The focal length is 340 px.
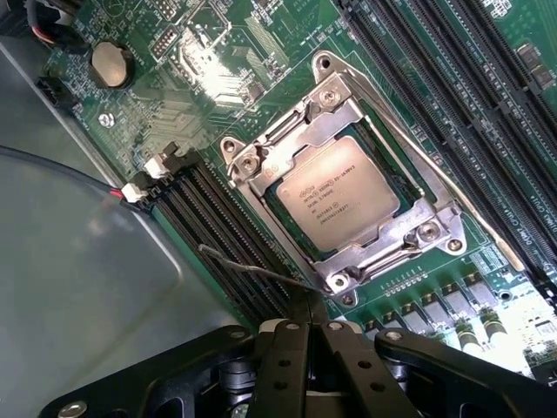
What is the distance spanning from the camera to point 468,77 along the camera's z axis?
12.4 cm

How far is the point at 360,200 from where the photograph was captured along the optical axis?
146mm

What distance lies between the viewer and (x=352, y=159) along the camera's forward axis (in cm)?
14.2

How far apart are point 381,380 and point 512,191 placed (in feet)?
0.324

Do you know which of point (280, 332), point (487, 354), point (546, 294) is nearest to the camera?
point (280, 332)

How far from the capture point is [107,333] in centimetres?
13.9

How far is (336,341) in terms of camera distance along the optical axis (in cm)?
10.2

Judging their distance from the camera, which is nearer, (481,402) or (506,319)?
(481,402)

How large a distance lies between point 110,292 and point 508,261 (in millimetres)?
172

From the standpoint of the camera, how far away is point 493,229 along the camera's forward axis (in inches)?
5.48

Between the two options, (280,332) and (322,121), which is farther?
(322,121)

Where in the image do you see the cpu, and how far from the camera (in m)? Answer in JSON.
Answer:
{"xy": [335, 195], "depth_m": 0.148}

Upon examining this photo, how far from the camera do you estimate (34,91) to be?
6.94 inches

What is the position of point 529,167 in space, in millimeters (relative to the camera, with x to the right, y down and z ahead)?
(95, -17, 128)

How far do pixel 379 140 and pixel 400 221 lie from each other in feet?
0.115

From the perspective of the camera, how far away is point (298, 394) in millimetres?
75

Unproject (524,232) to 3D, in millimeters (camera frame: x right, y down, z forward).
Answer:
(99, 8, 136)

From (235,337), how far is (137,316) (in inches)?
2.78
